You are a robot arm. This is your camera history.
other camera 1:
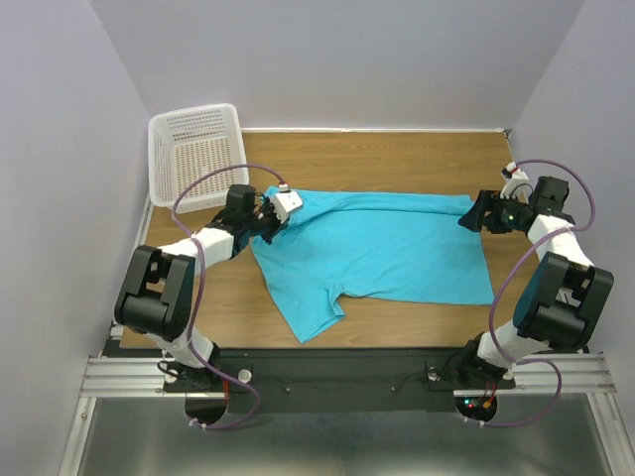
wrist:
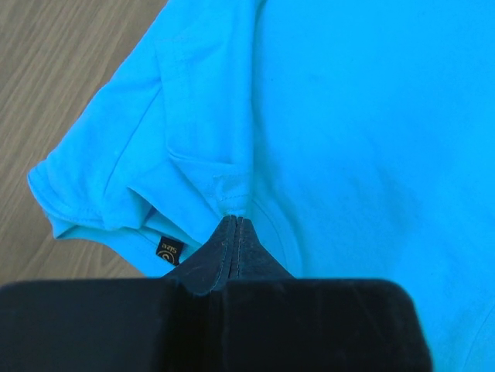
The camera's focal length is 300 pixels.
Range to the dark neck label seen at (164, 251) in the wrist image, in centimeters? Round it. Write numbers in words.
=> twenty centimetres
